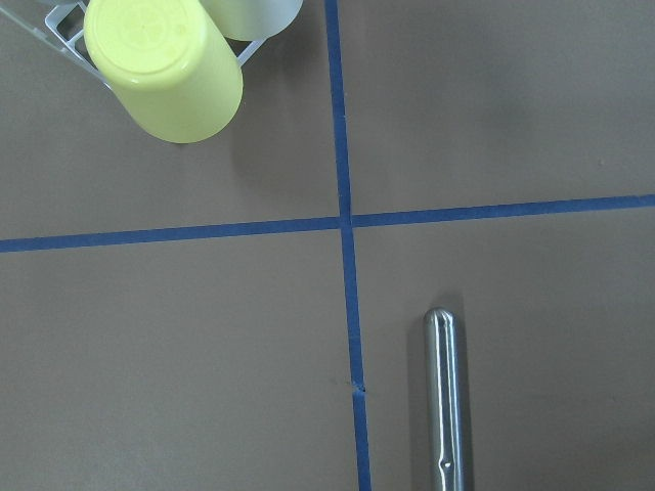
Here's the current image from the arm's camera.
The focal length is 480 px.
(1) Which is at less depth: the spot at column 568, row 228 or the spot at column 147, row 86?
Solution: spot at column 147, row 86
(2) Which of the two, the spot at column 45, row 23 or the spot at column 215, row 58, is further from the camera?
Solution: spot at column 45, row 23
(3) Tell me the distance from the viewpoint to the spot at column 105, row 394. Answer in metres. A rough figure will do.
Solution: 0.38
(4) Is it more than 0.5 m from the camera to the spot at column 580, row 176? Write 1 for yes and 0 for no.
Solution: 0
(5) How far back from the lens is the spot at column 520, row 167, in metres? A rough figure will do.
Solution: 0.38
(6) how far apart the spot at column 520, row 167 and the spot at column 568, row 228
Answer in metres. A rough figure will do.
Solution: 0.06
